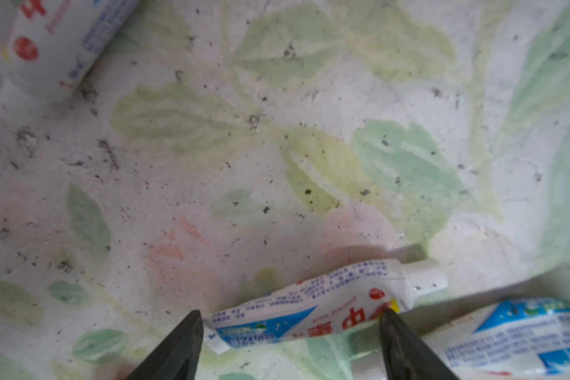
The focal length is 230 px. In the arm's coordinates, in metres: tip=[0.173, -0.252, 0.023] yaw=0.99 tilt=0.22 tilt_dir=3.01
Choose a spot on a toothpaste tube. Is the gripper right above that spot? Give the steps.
Toothpaste tube: at (310, 307)
Going straight down, the gripper lands at: (294, 324)
Gap right in the image ≈ 0.006 m
Gap up in the image ≈ 0.009 m
Image right, in the arm's axes = (cos(yaw), sin(yaw)) = (cos(0.99), sin(0.99)) = (0.549, 0.836)
Image up, in the arm's axes = (-sin(yaw), cos(yaw)) = (-0.836, 0.549)
Move = gap right · image right + gap up · image up = 0.006 · (0.549, 0.836) + 0.009 · (-0.836, 0.549) = (-0.004, 0.010) m
Target = tip + move = (0.173, -0.252) + (-0.004, 0.010) = (0.169, -0.242) m
Length of the move = √((-0.004)² + 0.010²) = 0.011 m
Lined up (within 0.02 m)? 0.011 < 0.02, so yes
